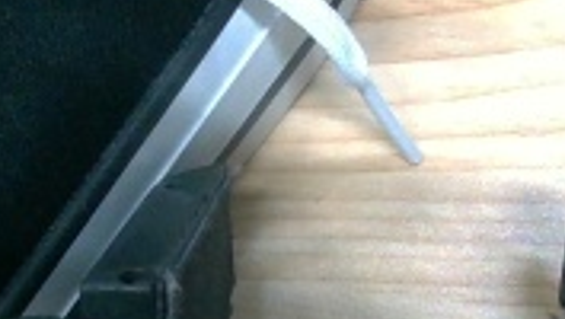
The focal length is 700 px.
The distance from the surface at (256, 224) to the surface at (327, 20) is 36mm.
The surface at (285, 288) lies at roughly 109mm from the camera.
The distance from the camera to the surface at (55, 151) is 82mm.
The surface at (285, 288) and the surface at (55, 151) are 44mm apart.
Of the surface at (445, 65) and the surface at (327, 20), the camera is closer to the surface at (327, 20).
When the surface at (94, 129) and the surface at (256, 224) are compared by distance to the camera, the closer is the surface at (94, 129).
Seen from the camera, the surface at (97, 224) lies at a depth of 84mm.
